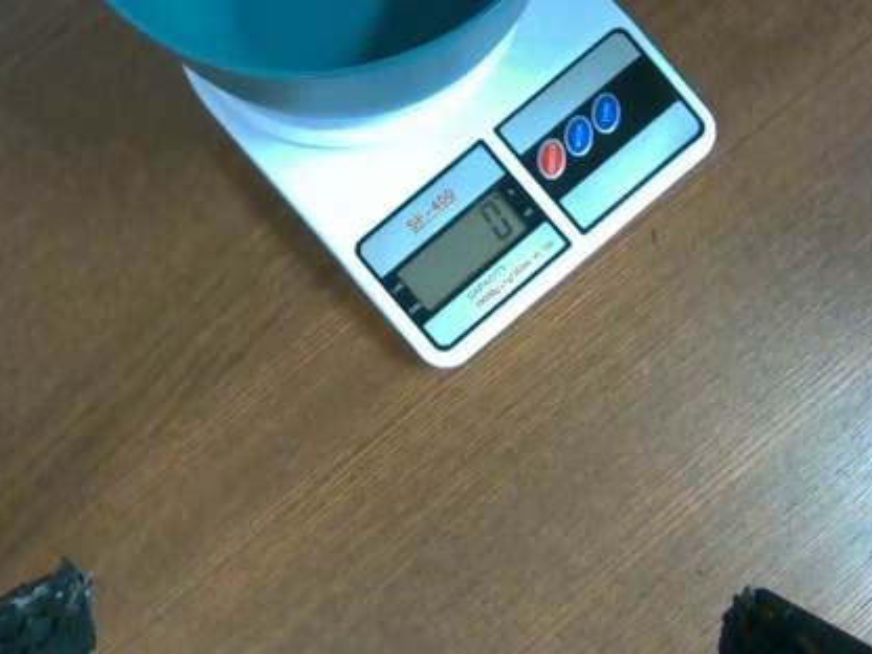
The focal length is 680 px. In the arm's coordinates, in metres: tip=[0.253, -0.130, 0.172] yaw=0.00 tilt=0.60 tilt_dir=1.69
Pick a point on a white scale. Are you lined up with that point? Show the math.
White scale: pixel (462, 195)
Going straight down, the gripper lands at: (451, 526)
Gap right in the image ≈ 0.005 m
Gap up in the image ≈ 0.130 m
Image right, in the arm's axes = (cos(yaw), sin(yaw)) = (cos(0.00), sin(0.00)) = (1.000, 0.000)
Image up, in the arm's axes = (-sin(yaw), cos(yaw)) = (0.000, 1.000)
Move = gap right × image right + gap up × image up = 0.005 × (1.000, 0.000) + 0.130 × (0.000, 1.000) = (0.005, 0.130) m
New position = tip + move = (0.253, -0.130) + (0.005, 0.130) = (0.258, 0.000) m
Length of the move = √(0.005² + 0.130²) = 0.130 m
Lined up (within 0.02 m)? 0.130 ≥ 0.02, so no
